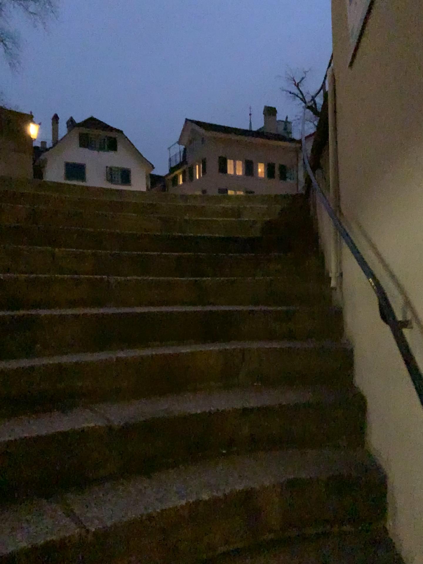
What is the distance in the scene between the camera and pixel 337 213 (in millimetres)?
2355

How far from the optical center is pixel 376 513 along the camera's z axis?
152cm

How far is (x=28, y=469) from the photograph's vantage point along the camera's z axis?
140 cm

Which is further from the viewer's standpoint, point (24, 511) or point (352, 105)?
point (352, 105)

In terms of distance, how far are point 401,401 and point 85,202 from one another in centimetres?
285

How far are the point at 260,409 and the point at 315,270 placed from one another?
54.7 inches

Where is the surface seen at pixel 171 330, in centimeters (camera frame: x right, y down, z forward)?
(-19, 27, 233)

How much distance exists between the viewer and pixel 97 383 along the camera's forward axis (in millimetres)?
1871

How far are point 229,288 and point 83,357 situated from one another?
1080mm

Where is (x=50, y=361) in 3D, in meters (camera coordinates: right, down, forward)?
(-0.63, 0.34, 1.84)

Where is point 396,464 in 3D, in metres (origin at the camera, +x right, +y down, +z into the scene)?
(0.55, 0.56, 1.39)

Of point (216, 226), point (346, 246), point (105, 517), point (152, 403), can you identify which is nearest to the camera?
point (105, 517)

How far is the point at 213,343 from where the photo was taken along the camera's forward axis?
2.22 m

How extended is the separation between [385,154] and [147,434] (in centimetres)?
123

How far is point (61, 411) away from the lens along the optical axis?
5.31 ft

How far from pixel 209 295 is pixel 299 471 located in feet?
4.23

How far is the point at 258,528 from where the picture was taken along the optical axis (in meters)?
1.45

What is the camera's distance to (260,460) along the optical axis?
1612mm

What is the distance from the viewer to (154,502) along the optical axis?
1.31 m

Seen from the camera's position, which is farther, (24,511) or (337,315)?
(337,315)

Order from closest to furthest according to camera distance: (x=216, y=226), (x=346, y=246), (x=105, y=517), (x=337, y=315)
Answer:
(x=105, y=517), (x=346, y=246), (x=337, y=315), (x=216, y=226)

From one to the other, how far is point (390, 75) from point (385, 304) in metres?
0.70
